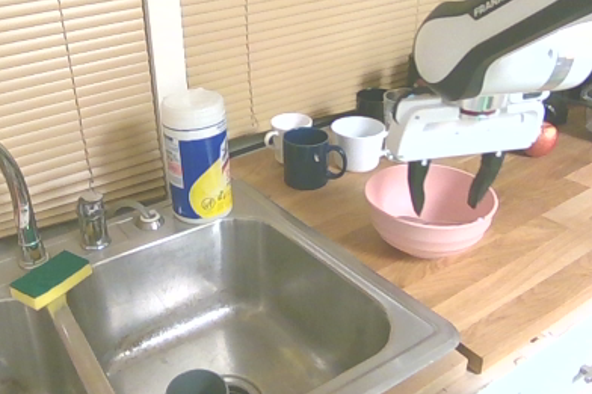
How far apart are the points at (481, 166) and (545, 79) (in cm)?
24.2
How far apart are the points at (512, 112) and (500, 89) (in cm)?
17.4
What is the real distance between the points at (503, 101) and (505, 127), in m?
0.06
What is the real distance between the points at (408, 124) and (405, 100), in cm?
3.0
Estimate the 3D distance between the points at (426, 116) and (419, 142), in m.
0.04
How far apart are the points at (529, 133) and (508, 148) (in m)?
0.03
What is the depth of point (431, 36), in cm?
60.0
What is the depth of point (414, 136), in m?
0.74
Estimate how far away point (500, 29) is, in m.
0.52
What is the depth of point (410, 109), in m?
0.73
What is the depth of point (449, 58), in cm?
58.0
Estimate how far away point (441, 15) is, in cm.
59.3
